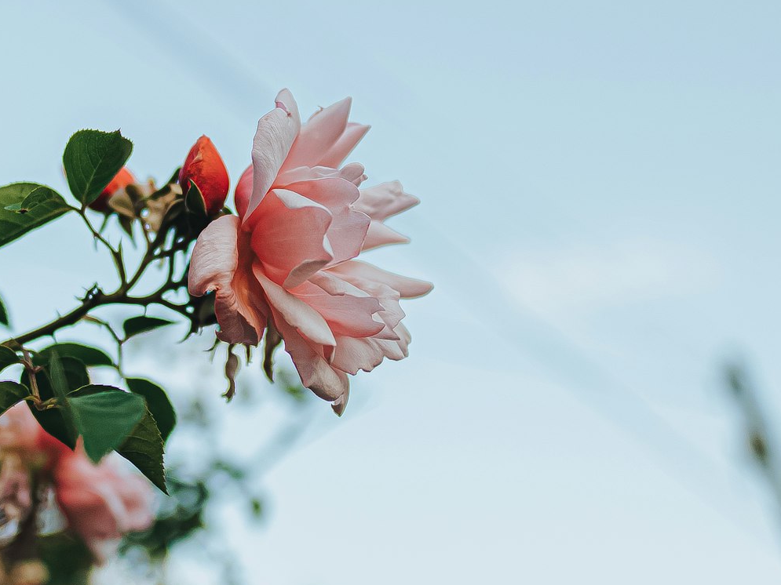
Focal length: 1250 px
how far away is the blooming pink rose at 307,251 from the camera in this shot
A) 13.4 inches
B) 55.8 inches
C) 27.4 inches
A
